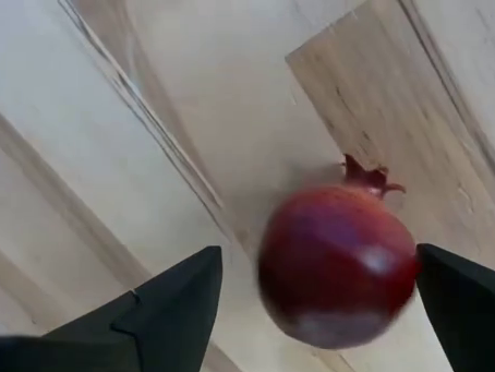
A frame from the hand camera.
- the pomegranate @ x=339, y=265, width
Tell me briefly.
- 0.05 m wide.
